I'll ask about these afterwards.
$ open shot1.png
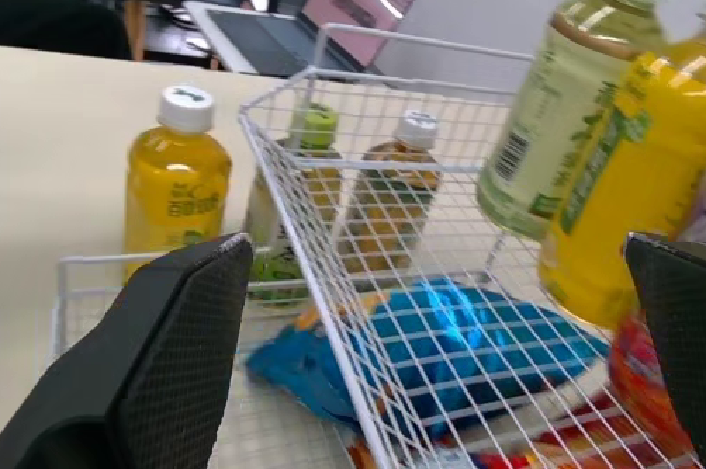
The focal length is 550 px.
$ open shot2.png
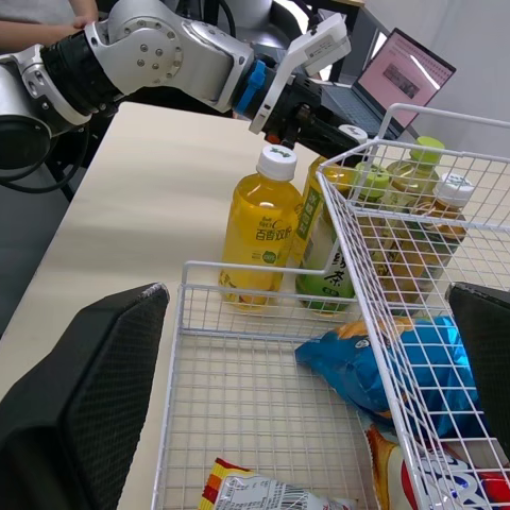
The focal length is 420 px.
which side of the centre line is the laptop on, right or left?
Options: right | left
right
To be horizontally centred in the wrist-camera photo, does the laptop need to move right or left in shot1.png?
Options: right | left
right
